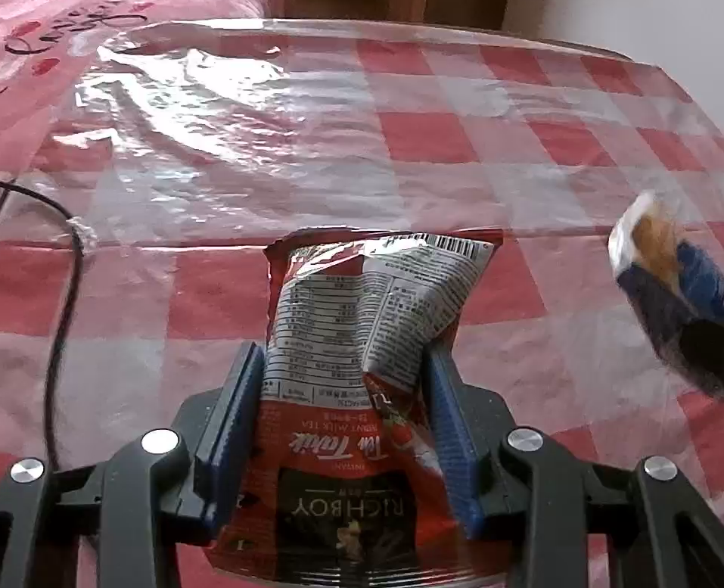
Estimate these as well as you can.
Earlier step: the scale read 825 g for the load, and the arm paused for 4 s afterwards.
> Is point column 293, row 440 nearer to the point the photo was taken from than point column 41, row 159?
yes
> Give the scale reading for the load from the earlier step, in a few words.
825 g
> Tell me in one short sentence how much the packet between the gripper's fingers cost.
The photo doesn't show what the packet cost, so I can't tell.
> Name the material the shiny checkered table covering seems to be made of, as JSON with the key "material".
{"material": "plastic"}
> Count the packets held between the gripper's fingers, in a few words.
Just one packet.
